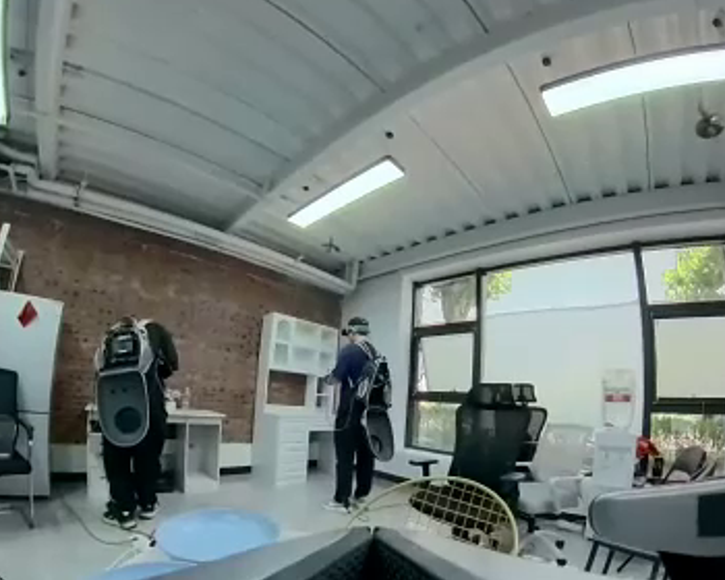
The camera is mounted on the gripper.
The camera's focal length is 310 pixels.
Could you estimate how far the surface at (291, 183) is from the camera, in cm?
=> 264.7 cm.
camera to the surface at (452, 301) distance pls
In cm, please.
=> 366.1 cm.
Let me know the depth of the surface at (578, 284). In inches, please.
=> 106.8 in.
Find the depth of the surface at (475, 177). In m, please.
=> 2.597 m.
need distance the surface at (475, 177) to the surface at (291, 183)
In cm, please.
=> 151.3 cm.
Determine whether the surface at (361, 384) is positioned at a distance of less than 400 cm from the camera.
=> Yes.
